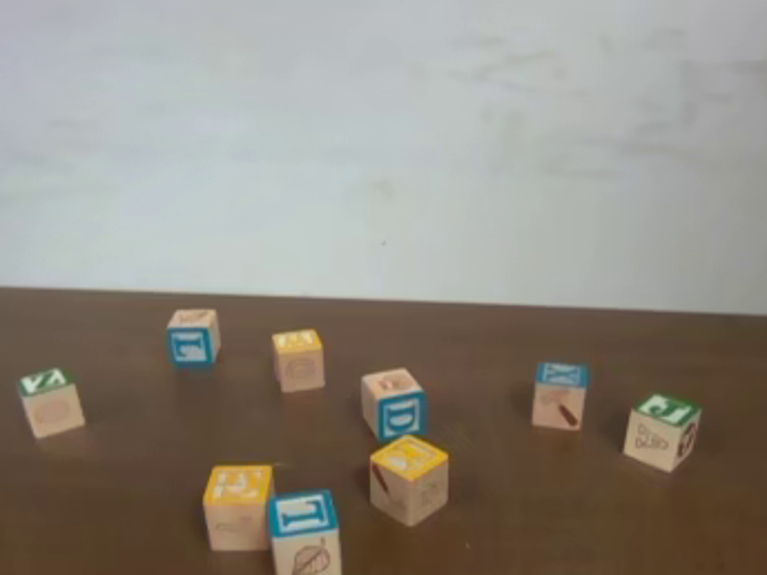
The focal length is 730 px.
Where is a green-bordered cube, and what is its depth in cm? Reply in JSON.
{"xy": [43, 388], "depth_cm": 44.2}
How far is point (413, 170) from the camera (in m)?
0.574
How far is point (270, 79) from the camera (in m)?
0.551
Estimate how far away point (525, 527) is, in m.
0.371
